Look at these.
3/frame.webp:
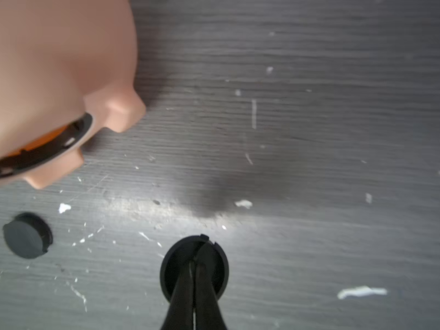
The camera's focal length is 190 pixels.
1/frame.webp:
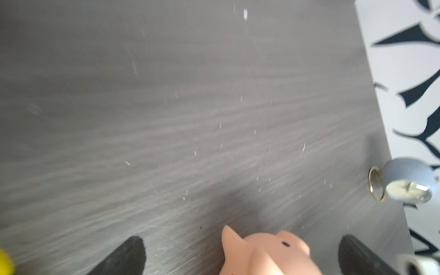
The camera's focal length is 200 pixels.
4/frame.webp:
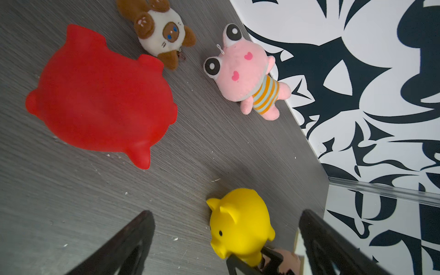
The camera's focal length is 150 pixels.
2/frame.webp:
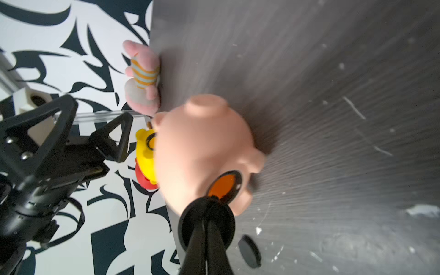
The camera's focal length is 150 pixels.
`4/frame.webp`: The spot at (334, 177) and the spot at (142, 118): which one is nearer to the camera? Between the spot at (334, 177) and the spot at (142, 118), the one that comes first in depth is the spot at (142, 118).
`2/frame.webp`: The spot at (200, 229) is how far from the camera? The z-distance from the camera to the spot at (200, 229) is 8.2 centimeters.
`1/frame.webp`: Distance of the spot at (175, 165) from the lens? Measured from the camera, the spot at (175, 165) is 22.0 centimeters away.
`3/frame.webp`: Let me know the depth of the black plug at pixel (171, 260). The black plug at pixel (171, 260) sits 8.7 centimeters from the camera.
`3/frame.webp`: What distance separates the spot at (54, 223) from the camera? Looking through the camera, the spot at (54, 223) is about 13.3 centimeters away.
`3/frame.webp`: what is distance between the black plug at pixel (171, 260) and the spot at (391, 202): The distance separating the black plug at pixel (171, 260) and the spot at (391, 202) is roughly 14.5 centimeters.
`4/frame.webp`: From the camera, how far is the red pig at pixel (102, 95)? The z-distance from the camera to the red pig at pixel (102, 95) is 12.9 centimeters.
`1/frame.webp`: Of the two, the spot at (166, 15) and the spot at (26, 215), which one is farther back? Depth comparison of the spot at (166, 15) and the spot at (26, 215): the farther is the spot at (166, 15).
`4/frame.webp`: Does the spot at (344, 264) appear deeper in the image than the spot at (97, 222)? no
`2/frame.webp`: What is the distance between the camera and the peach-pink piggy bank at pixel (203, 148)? The peach-pink piggy bank at pixel (203, 148) appears at a camera distance of 12.2 centimeters.
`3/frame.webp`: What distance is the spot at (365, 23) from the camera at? From where the picture was taken, the spot at (365, 23) is about 10.9 centimeters away.
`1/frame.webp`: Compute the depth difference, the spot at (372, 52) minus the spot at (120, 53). From the camera, the spot at (372, 52) is more distant than the spot at (120, 53) by 32.9 centimeters.
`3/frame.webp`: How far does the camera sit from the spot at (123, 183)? The distance between the camera and the spot at (123, 183) comes out to 12.7 centimeters.
